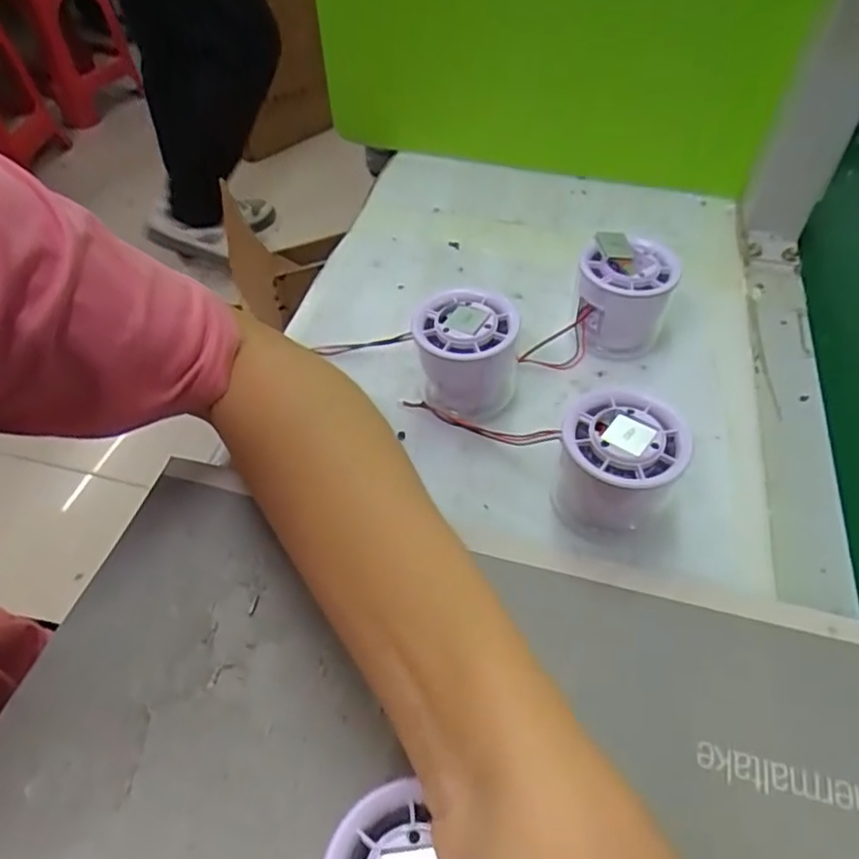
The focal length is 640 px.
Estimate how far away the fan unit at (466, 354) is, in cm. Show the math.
Edges: (467, 288), (468, 419)
True span ≈ 7.5 cm
Apparent span = √((468 − 467)² + (419 − 288)²) = 131 px
Distance = focal length × true span / apparent span = 640 × 7.5 / 131 = 36.6 cm
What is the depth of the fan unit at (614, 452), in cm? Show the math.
Edges: (618, 389), (618, 531)
True span ≈ 7.0 cm
Apparent span = 531 − 389 = 142 px
Distance = focal length × true span / apparent span = 640 × 7.0 / 142 = 31.5 cm
